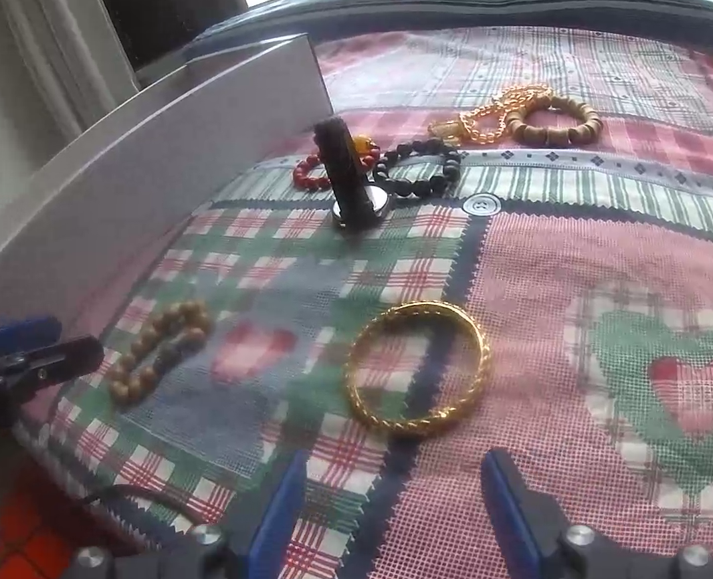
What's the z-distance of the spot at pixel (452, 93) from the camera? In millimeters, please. 392 mm
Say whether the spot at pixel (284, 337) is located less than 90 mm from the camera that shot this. no
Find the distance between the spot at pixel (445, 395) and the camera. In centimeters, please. 16.6 cm
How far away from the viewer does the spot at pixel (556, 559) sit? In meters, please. 0.062 m
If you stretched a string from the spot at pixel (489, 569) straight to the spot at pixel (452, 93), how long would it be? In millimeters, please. 417 mm
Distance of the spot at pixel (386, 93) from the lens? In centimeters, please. 43.1 cm
